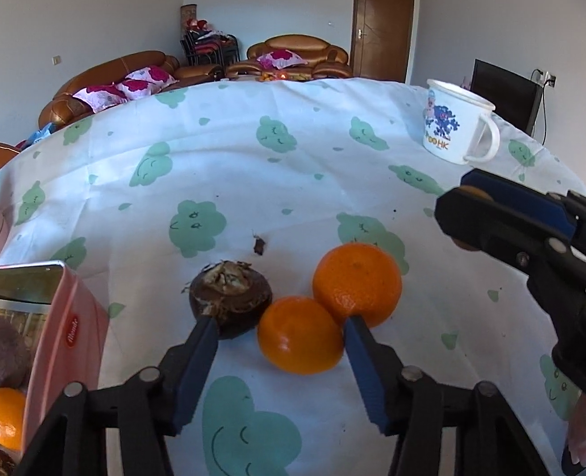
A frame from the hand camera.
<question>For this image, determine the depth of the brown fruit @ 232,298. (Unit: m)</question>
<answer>0.125 m</answer>
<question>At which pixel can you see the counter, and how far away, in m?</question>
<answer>243,179, 0.243 m</answer>
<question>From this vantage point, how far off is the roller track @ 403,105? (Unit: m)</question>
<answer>no roller track visible</answer>
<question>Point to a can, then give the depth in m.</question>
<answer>not in view</answer>
